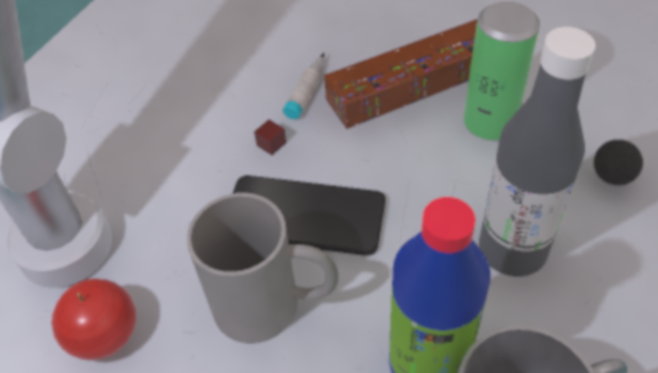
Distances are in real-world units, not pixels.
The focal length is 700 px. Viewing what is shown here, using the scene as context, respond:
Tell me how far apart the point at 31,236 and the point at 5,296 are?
0.069 meters

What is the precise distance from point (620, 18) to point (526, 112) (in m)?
0.401

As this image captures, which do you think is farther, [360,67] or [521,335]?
[360,67]

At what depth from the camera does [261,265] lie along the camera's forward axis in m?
0.485

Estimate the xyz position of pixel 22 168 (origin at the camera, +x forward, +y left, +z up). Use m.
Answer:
(0.495, 0.215, 0.013)

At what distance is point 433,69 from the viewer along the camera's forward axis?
2.279 ft

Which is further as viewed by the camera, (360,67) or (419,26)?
(419,26)

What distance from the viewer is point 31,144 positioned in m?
0.495

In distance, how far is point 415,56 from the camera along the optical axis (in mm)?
708

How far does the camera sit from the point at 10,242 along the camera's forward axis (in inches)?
23.35

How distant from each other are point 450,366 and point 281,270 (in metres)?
0.136

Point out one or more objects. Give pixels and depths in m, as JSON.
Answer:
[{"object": "phone", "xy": [323, 213], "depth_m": 0.628}, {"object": "ball", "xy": [617, 162], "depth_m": 0.611}]

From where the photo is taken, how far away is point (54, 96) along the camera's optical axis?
2.459 ft

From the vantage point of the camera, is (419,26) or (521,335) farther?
(419,26)

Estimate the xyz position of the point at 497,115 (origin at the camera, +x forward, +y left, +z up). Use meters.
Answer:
(0.649, -0.159, 0.067)

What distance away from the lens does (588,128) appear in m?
0.685

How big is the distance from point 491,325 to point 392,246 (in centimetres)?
10.7

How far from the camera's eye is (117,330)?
53.3 cm
